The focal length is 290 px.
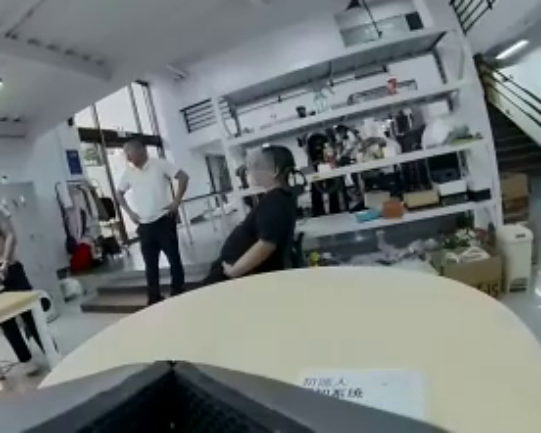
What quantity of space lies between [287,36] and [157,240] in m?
6.644

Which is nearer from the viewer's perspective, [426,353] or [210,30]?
[426,353]

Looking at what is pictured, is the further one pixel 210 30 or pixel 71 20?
pixel 210 30

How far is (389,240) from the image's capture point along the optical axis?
2683 mm

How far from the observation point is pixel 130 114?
576.7 centimetres

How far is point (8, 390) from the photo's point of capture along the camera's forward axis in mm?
1432

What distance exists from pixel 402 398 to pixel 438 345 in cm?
15.1

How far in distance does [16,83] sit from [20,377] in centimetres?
313.2

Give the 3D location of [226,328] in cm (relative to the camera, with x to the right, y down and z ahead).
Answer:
(-9.9, 27.6, 70.0)

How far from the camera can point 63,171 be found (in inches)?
163.80

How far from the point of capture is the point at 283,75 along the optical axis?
223.2 cm

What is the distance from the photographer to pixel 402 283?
774 millimetres

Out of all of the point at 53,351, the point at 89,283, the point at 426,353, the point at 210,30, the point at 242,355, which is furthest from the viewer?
the point at 89,283

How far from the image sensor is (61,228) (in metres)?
3.925

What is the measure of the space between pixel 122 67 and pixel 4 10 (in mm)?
1577

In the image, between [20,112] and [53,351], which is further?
[20,112]

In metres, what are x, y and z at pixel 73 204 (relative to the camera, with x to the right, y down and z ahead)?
(-3.080, -0.198, 3.973)

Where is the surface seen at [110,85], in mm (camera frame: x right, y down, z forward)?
(-1842, -1635, 3033)

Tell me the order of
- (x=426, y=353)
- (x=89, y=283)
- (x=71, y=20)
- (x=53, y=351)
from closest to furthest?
(x=426, y=353)
(x=53, y=351)
(x=71, y=20)
(x=89, y=283)

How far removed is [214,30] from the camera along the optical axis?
272.4cm

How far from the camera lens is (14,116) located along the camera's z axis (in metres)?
3.040

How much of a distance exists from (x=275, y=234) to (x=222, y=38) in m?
2.330

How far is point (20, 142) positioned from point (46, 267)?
2.055 metres
